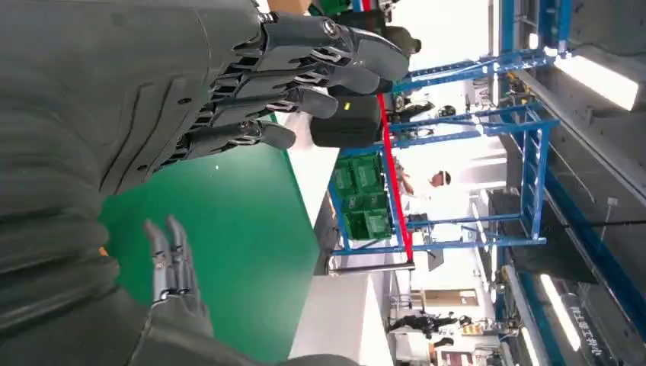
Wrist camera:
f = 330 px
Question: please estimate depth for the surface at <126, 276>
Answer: Measured from the camera, the surface at <126, 276> is 37 cm away.

